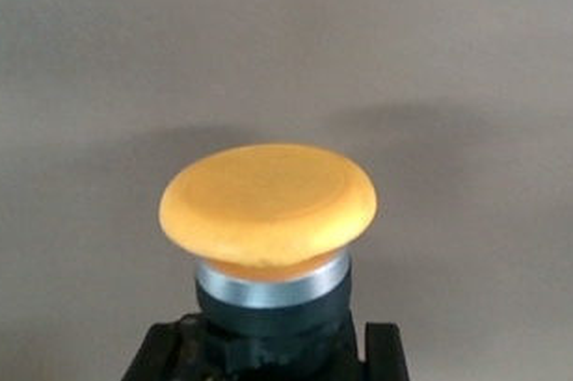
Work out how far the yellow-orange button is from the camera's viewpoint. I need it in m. 0.13
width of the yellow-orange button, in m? 0.04
